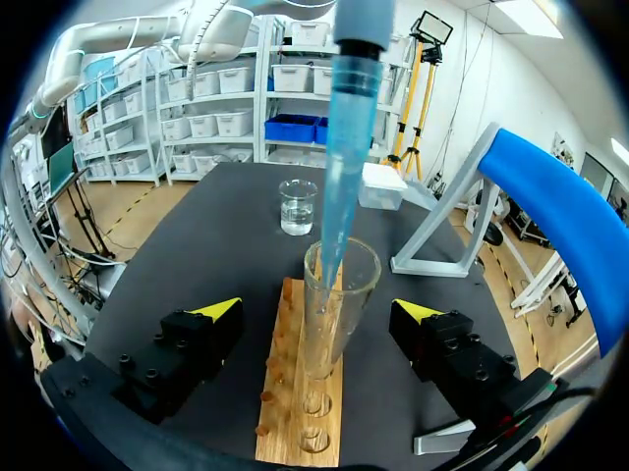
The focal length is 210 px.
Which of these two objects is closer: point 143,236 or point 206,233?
point 206,233

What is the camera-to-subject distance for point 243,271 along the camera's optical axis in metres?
0.297

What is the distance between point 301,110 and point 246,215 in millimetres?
1976

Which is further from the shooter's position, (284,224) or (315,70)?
(315,70)

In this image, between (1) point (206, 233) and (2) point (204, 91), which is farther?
(2) point (204, 91)

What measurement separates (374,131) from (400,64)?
0.816m

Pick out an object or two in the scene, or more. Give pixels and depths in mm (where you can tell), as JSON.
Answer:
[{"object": "blue-topped stand", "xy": [550, 195]}, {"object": "white tip box", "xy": [382, 187], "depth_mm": 438}, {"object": "glass test tube", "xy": [335, 303]}, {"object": "wooden rack", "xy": [295, 392], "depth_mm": 157}]

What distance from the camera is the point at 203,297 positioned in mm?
249

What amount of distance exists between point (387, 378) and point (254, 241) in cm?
29.5

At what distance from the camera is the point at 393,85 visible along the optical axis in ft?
5.179

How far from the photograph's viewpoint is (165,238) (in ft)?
1.061

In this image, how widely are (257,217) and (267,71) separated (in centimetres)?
153.4

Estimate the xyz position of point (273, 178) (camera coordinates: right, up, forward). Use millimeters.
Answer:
(-124, 139, 550)

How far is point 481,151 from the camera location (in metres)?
0.185

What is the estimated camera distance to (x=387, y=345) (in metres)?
0.222

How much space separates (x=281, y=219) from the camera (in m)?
0.376

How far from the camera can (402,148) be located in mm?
2054

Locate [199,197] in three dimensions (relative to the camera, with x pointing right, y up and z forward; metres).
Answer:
(-0.293, 0.076, 0.444)
